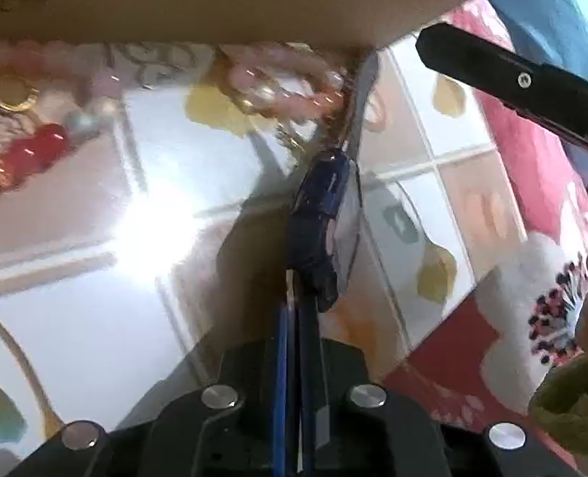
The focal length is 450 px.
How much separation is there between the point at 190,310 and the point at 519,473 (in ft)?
0.30

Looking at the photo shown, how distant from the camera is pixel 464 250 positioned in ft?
0.85

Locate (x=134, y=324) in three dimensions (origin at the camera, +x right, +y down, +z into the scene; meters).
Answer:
(-0.041, 0.023, 0.110)

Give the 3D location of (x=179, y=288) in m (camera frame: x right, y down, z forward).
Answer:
(-0.032, 0.014, 0.122)

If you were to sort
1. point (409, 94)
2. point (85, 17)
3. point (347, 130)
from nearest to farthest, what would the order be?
point (85, 17), point (347, 130), point (409, 94)

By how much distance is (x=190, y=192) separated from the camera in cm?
13.3

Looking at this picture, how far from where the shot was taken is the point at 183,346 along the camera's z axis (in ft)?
0.39

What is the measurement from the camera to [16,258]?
91 mm

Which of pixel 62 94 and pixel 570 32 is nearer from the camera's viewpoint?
pixel 62 94

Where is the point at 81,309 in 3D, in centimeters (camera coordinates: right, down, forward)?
(-5.2, 1.8, 10.0)

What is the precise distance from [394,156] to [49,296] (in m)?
0.18

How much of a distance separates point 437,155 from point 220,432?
231 millimetres

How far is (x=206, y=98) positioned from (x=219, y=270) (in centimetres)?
6.0

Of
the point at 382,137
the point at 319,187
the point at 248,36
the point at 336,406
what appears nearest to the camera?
the point at 336,406

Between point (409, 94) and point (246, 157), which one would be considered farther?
point (409, 94)

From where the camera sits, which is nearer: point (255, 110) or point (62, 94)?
point (62, 94)

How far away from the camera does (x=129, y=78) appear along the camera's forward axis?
0.12 meters

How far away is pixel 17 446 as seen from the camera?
0.08 meters

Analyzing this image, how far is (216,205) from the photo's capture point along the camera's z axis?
0.14 m

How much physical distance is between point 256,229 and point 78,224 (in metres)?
0.06

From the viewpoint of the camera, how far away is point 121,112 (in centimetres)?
12.1

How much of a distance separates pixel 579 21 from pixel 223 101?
1.865ft

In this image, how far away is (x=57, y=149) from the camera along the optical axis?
0.339ft
